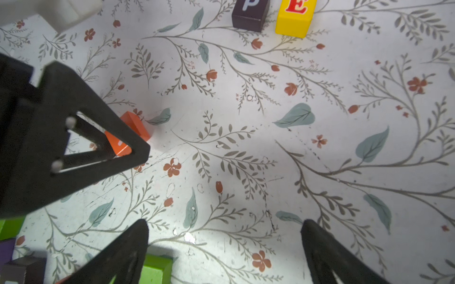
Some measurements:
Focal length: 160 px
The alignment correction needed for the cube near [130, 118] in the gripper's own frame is 91mm left and 37mm up.
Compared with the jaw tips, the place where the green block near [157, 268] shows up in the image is lower.
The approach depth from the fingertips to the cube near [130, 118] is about 80mm.
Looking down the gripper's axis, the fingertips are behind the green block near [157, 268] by 7mm.
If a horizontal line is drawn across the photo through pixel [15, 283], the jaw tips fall above it.
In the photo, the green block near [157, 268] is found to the left of the gripper.
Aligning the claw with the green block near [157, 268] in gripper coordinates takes 54mm left and 52mm down.
